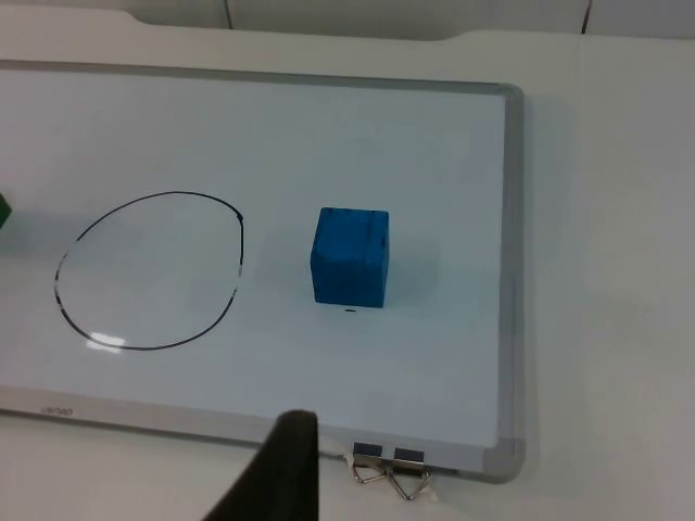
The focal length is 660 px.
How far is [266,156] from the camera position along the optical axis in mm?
582

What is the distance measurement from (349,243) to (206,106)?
0.28 metres

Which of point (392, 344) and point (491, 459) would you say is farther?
point (392, 344)

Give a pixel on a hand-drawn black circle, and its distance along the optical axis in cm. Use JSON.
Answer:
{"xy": [147, 271], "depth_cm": 50.5}

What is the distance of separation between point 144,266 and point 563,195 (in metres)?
0.34

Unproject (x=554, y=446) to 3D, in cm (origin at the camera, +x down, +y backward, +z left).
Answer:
(10.1, -40.0, -12.5)

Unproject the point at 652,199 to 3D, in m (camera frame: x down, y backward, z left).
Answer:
(-0.064, -0.527, -0.241)

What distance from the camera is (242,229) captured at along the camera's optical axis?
0.53 metres

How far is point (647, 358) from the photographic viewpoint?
436mm

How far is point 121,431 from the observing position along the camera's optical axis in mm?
426

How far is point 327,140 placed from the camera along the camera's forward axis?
592 millimetres

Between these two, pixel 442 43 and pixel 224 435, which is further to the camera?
pixel 442 43

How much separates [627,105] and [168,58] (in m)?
0.46

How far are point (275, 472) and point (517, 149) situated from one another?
0.52 metres

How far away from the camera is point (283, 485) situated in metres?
0.09

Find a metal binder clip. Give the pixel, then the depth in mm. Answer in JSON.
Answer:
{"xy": [380, 473], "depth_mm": 396}

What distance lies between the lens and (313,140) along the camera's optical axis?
59.3cm

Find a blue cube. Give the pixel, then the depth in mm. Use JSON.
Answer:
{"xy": [350, 257], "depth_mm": 431}

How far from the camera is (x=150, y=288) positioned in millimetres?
494

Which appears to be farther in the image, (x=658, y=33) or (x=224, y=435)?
(x=658, y=33)
